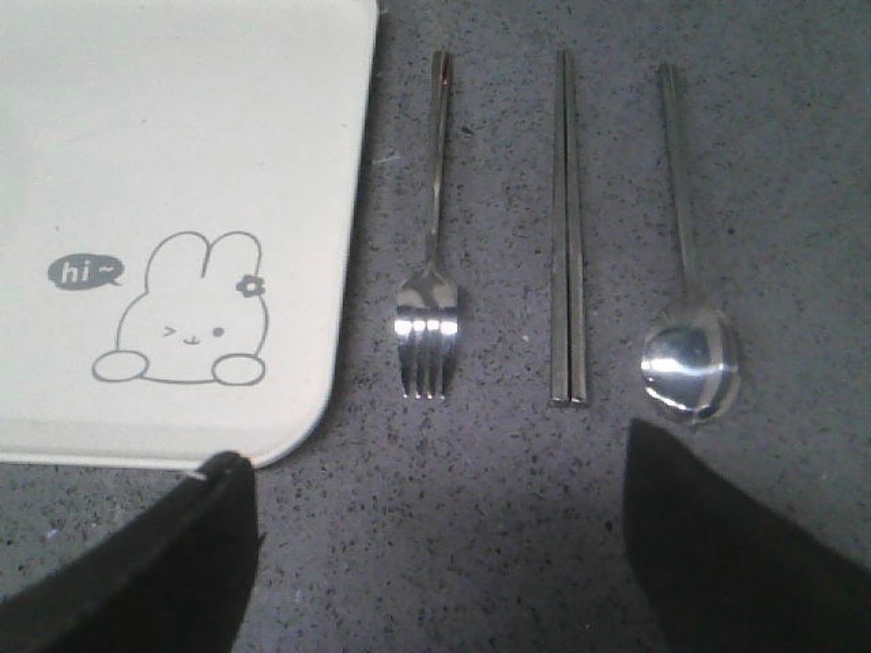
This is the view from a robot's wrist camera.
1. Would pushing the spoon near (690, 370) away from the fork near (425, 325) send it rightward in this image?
Yes.
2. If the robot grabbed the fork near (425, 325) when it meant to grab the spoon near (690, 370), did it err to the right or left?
Left.
